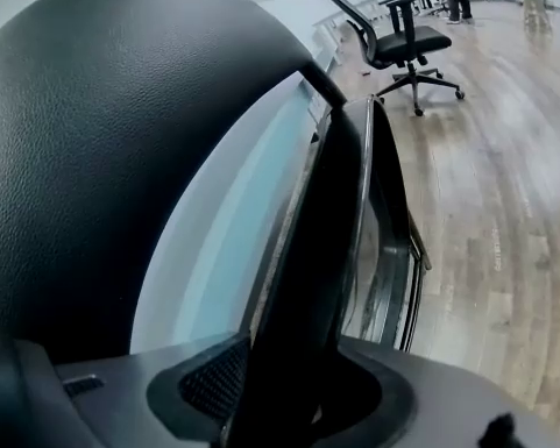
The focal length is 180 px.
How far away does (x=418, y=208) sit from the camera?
2.361ft

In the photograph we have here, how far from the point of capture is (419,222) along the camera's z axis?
0.688 metres

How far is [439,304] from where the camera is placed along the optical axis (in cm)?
48.7

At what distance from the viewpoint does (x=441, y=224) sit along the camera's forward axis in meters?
0.619

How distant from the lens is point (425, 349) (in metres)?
0.436

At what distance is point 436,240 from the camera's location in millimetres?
607

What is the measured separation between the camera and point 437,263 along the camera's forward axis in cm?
56.4

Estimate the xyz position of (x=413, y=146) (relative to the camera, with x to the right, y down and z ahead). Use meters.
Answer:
(0.800, -0.492, 0.888)

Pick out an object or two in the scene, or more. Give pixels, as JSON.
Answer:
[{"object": "office chair", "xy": [398, 21]}, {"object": "padded backrest", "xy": [79, 148]}, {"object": "folded seat panel", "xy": [314, 264]}]

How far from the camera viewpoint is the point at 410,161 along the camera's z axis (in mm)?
860
